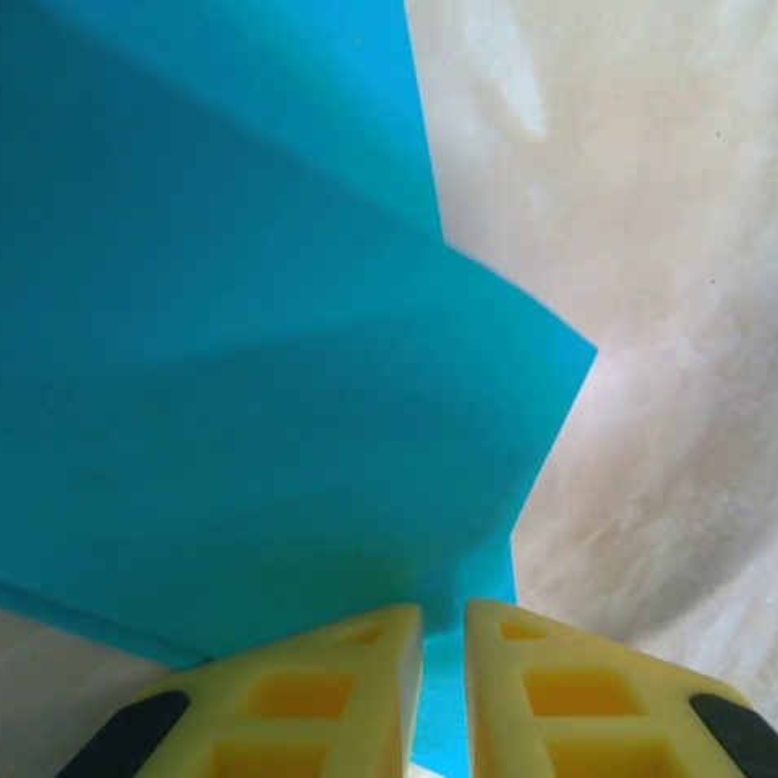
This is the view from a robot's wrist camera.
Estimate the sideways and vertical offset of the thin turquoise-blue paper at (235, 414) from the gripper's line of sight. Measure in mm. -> Slide 21 mm left and 42 mm up.
